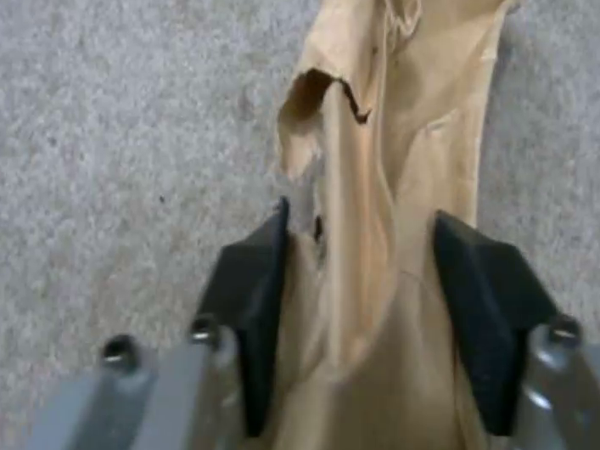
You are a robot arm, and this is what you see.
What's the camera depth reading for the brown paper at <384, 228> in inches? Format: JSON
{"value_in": 5.1}
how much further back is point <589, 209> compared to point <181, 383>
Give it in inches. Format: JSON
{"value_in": 3.3}
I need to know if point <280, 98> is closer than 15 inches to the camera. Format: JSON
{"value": true}
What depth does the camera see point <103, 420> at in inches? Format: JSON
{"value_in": 3.0}
